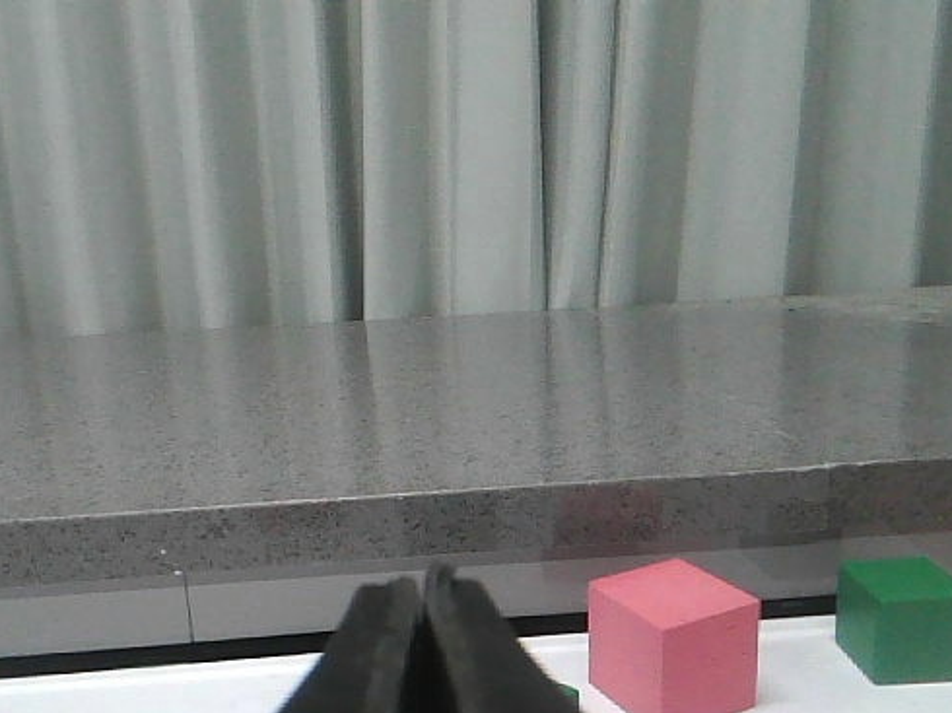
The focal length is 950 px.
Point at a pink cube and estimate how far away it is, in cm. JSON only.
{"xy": [673, 630], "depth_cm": 45.5}
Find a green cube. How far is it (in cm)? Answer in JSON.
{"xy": [906, 612], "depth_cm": 49.3}
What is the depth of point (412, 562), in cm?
55.4
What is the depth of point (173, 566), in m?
0.546
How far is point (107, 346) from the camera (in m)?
1.071
